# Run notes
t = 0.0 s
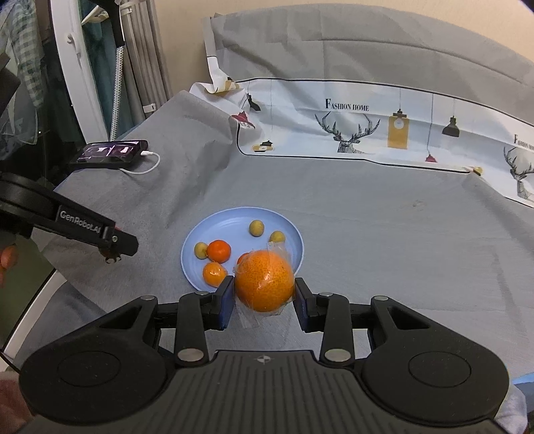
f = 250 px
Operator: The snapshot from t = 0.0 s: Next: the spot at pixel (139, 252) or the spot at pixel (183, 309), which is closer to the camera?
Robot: the spot at pixel (183, 309)
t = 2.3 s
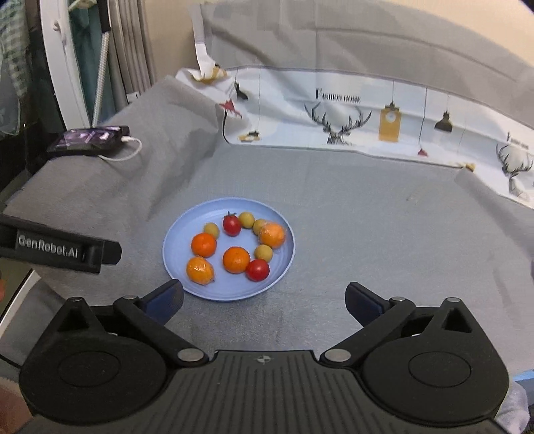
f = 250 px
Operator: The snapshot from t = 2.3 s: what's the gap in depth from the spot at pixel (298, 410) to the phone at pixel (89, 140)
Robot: approximately 285 mm
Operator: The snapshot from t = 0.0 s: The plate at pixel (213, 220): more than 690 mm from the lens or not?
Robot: no
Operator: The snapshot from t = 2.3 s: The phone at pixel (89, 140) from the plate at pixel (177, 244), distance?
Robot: approximately 237 mm
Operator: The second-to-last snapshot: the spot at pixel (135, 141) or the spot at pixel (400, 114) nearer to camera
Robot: the spot at pixel (135, 141)
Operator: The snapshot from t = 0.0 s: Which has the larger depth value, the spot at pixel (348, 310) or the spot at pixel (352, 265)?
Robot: the spot at pixel (352, 265)
